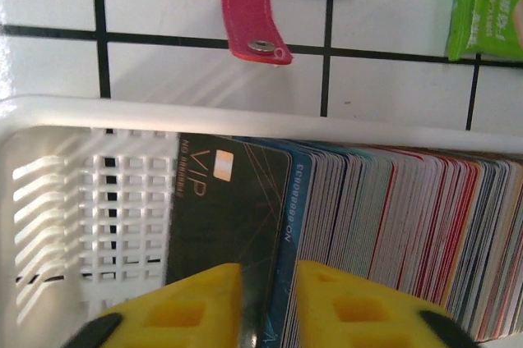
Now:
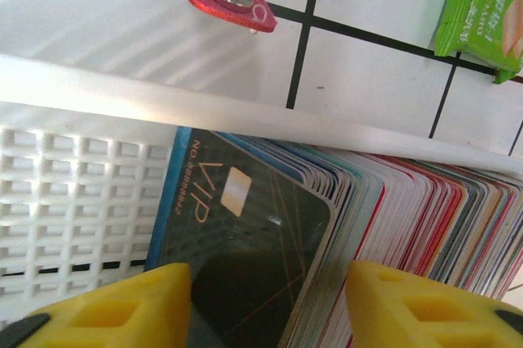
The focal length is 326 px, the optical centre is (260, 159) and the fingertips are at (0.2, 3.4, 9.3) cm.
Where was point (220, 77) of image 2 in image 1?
[263, 103]
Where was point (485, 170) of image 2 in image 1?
[514, 153]
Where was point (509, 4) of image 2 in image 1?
[515, 5]
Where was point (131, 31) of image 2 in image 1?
[200, 79]
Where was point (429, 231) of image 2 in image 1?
[451, 204]
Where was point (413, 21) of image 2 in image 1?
[424, 36]
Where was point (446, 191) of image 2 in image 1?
[460, 168]
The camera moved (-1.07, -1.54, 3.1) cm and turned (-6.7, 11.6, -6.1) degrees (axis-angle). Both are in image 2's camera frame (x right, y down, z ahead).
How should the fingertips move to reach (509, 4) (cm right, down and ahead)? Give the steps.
Same point in image 1: (515, 5)
Lens distortion: small
With the camera's turn undone = (515, 5) rotated by (6.7, -11.6, 6.1) degrees = (447, 3)
Parallax in x = 447 - 509 = -62 px
Pixels from centre = 447 - 260 = 187 px
Depth = (focal length · move right - pixels from centre · move ahead) / parallax = (326 · (-1.07) - 187 · 3.1) / (-62) = (-348.82 - 579.7) / (-62) = -928.52 / (-62) = 15.0 cm
Right of the camera ≈ 11.6 cm
Down from the camera ≈ -7.2 cm
Offset = (right, down, depth) - fingertips = (11.6, -7.2, 15.0) - (0.2, 3.4, 9.3) = (11.4, -10.6, 5.7) cm
Would the fingertips close on that exact spot? no
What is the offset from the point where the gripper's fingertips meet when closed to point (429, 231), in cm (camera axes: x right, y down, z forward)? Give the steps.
Same point in image 1: (451, 204)
Lens distortion: small
With the camera's turn undone = (451, 204) rotated by (6.7, -11.6, 6.1) degrees = (366, 178)
Parallax in x = 366 - 429 = -63 px
Pixels from centre = 366 - 260 = 106 px
Depth = (focal length · move right - pixels from centre · move ahead) / parallax = (326 · (-1.07) - 106 · 3.1) / (-63) = (-348.82 - 328.6) / (-63) = -677.42 / (-63) = 10.8 cm
Right of the camera = (x - centre x) · depth / focal length = (429 - 260) · 10.8 / 326 = 5.6 cm
Down from the camera = (y - centre y) · depth / focal length = (231 - 159) · 10.8 / 326 = 2.4 cm
Offset = (right, down, depth) - fingertips = (5.6, 2.4, 10.8) - (0.2, 3.4, 9.3) = (5.4, -1.0, 1.5) cm
Would the fingertips close on that exact spot? no
